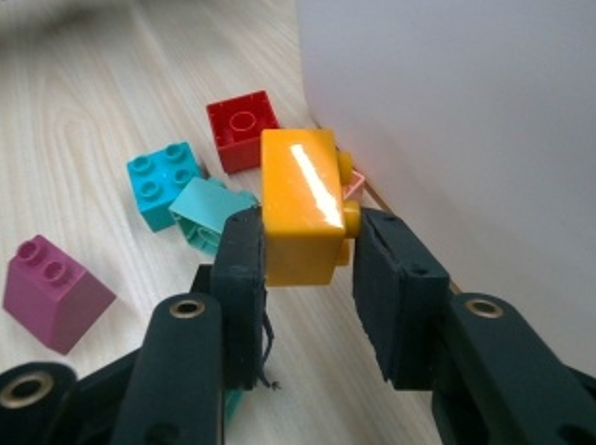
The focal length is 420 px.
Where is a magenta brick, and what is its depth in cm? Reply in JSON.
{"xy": [56, 297], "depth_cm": 15.6}
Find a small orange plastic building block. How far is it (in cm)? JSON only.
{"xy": [309, 218], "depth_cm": 9.8}
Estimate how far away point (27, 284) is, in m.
0.161
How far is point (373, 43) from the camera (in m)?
0.132
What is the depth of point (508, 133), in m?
0.098
